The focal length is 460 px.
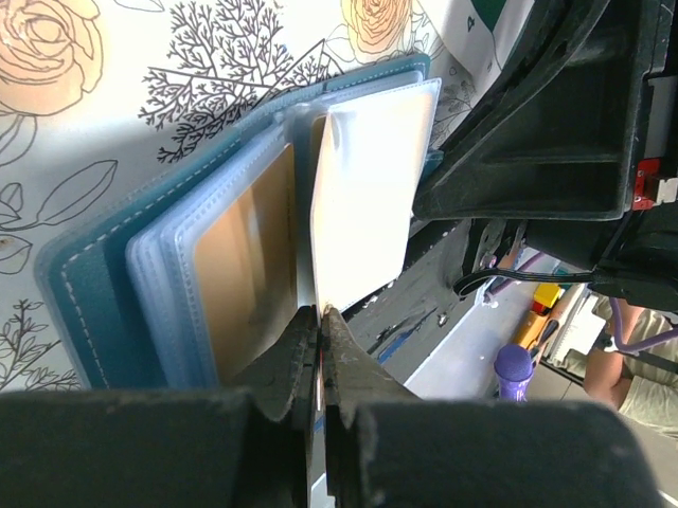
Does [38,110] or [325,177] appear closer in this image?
[38,110]

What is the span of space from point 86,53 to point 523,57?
0.16 m

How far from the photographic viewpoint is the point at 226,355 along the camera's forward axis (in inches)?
4.32

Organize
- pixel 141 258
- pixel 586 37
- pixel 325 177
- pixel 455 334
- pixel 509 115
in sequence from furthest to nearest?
1. pixel 455 334
2. pixel 509 115
3. pixel 586 37
4. pixel 325 177
5. pixel 141 258

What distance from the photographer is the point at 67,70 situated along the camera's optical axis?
86 mm

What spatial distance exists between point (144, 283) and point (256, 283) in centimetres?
4.1

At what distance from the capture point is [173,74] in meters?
0.10

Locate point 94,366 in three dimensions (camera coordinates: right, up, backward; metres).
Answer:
(-0.049, -0.022, -0.088)

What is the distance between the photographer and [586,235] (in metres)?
0.34

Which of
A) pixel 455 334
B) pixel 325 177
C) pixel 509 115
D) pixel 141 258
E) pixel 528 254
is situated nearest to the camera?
pixel 141 258

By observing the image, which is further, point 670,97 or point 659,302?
point 659,302

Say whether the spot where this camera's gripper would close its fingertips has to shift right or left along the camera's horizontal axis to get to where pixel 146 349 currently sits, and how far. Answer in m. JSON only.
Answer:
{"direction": "left", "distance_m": 0.034}

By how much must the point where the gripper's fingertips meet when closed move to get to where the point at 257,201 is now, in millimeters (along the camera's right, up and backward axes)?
(-13, 33, 35)

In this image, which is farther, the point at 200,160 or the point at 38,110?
the point at 200,160

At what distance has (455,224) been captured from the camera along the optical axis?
0.930 ft

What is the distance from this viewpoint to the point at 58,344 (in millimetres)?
109

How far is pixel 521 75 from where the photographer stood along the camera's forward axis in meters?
0.18

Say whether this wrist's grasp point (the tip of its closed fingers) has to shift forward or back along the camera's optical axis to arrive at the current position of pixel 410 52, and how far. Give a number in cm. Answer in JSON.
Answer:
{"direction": "forward", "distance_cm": 2.4}

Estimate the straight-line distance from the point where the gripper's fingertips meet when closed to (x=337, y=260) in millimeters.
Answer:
23

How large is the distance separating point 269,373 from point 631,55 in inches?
6.32

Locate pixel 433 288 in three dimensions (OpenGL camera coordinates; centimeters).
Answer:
(6.2, -2.3, -30.3)

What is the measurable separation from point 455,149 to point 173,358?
0.464ft

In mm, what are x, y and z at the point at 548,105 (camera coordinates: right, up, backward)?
(80, 57, -177)

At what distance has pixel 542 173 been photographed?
0.19 meters

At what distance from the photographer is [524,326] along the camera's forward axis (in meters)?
0.67

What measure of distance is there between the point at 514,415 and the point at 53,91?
0.313ft

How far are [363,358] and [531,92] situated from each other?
0.13 meters
